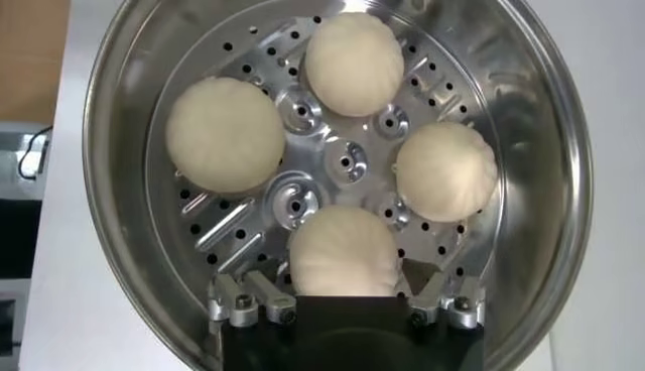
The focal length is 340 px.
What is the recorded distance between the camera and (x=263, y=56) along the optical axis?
0.831 ft

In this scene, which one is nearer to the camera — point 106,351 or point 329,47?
point 329,47

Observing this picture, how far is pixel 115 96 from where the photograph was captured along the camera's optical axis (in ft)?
0.54

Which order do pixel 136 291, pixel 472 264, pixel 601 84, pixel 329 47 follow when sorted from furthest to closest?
pixel 601 84 → pixel 472 264 → pixel 329 47 → pixel 136 291

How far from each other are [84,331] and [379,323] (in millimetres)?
327

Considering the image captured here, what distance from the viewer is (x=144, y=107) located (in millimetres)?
203

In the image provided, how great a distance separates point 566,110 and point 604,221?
0.24 metres

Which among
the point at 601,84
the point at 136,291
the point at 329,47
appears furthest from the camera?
the point at 601,84

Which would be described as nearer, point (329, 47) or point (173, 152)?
point (173, 152)

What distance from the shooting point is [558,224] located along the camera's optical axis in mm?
201

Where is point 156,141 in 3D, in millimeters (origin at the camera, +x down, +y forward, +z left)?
(-31, 218, 111)

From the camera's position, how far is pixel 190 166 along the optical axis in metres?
0.20

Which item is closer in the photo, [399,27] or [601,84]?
[399,27]

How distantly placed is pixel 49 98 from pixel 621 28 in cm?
136.1

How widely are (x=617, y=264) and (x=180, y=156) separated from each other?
0.45 metres

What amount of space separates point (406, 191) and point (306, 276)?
9.6cm

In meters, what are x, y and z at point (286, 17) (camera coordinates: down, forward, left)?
(-0.136, 0.265, 0.031)

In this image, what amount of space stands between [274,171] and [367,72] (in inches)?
3.76

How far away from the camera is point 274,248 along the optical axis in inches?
9.07

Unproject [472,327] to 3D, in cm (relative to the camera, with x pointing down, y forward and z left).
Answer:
(6.0, 14.5, -6.4)

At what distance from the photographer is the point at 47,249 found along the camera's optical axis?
33.3cm

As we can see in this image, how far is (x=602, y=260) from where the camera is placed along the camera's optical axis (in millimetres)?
379

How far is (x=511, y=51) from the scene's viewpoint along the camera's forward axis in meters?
0.23
